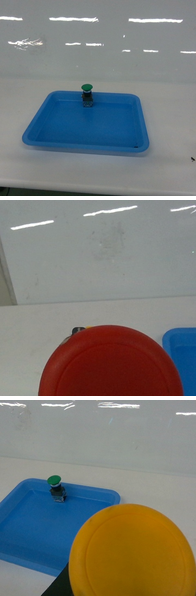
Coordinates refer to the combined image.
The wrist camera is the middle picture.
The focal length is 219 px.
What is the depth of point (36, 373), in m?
0.485
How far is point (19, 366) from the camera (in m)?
0.512
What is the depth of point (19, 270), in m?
0.681
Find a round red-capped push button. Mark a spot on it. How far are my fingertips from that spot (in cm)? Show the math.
Where the fingertips would meet: pixel (98, 367), depth: about 10.0 cm
Round red-capped push button: pixel (111, 385), depth: about 6.2 cm
Ahead = object depth - fingertip depth = 6.2 - 10.0 = -3.8 cm
Right of the fingertips: about 0.1 cm
Down from the fingertips: about -0.3 cm
Total distance = sqrt(ahead^2 + right^2 + down^2) = sqrt((-3.8)^2 + 0.1^2 + (-0.3)^2) = 3.8 cm
